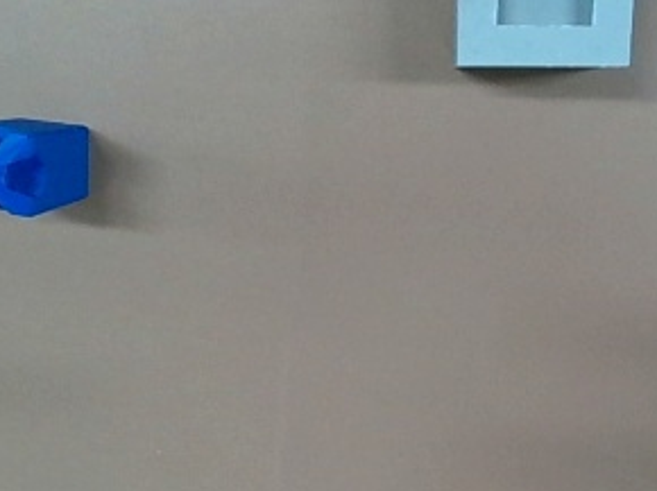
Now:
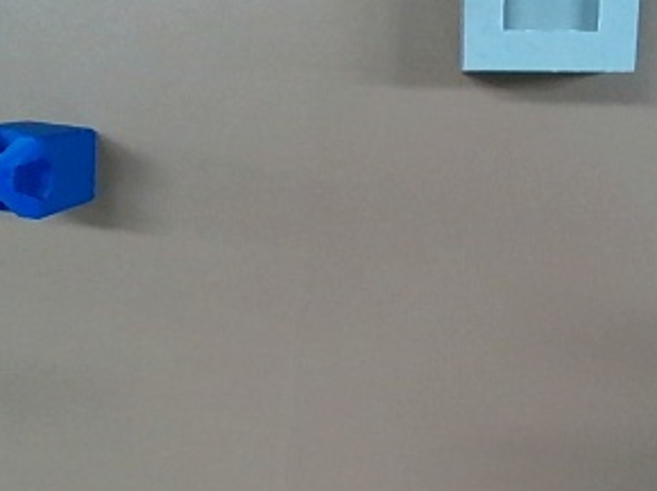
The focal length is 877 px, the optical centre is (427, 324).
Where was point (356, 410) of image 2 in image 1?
[352, 407]
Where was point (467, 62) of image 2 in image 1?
[462, 57]
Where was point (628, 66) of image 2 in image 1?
[623, 61]
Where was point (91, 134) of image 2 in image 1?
[84, 132]
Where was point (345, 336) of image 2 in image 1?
[340, 333]
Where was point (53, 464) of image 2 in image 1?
[48, 463]
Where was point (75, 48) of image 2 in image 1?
[68, 45]
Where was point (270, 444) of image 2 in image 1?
[266, 442]
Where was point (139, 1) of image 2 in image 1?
out of view
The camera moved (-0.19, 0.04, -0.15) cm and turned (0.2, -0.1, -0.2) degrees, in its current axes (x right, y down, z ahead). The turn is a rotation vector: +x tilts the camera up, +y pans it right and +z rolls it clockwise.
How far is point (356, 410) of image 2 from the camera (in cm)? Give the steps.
Match in image 1: (352, 407)
Lens distortion: small
Corrected for the turn = (352, 407) rotated by (-0.2, 0.1, 0.2) degrees = (353, 410)
Disparity in x = 353 - 356 = -3 px, too small to triangulate
Depth by eye ≈ 59.2 cm
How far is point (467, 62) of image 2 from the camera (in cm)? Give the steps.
Match in image 1: (462, 57)
Lens distortion: small
Corrected for the turn = (462, 57) rotated by (-0.2, 0.1, 0.2) degrees = (464, 60)
Disparity in x = 464 - 467 = -3 px, too small to triangulate
Depth by eye ≈ 46.4 cm
